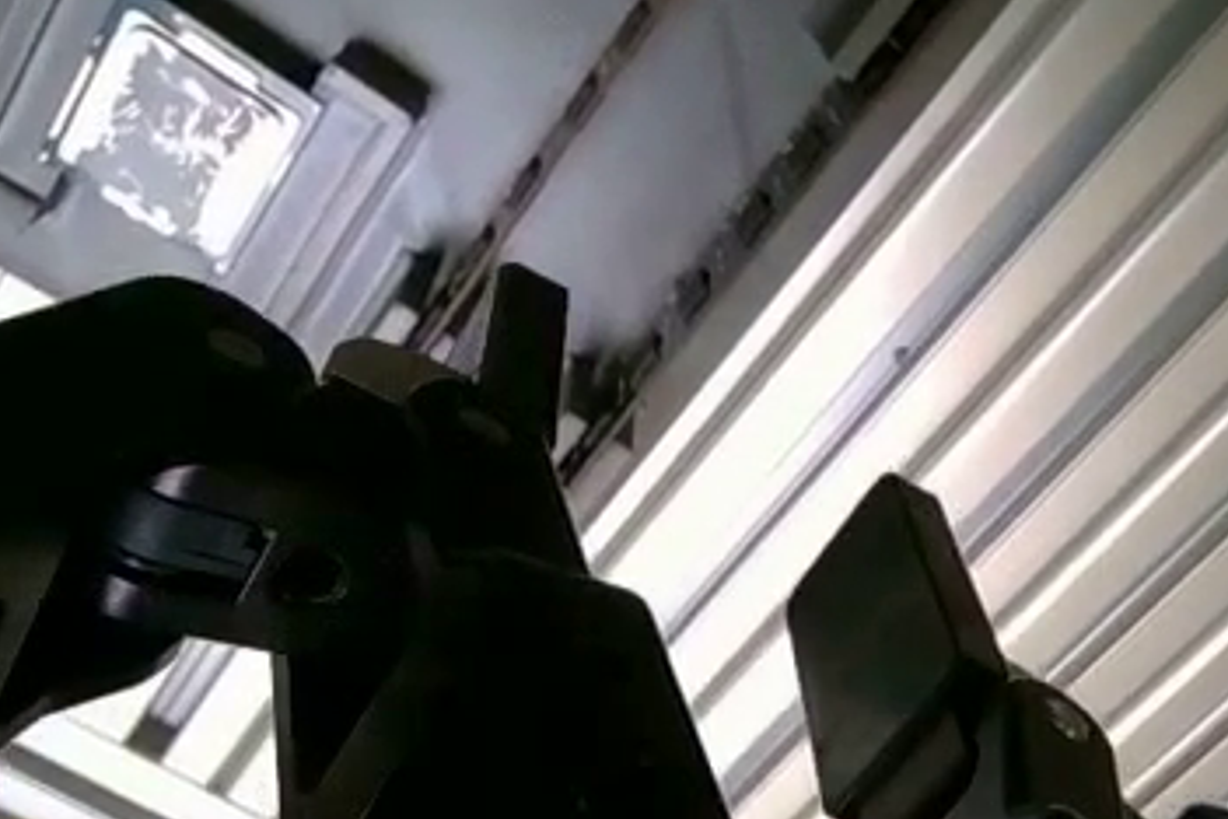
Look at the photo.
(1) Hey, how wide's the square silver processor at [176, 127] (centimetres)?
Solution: Approximately 3.8cm
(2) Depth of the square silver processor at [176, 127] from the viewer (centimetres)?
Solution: Approximately 23.6cm
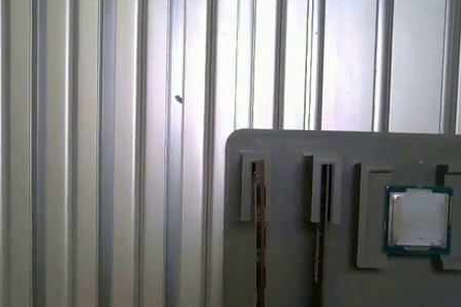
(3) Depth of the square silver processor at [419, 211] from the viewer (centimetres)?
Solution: Approximately 21.9cm
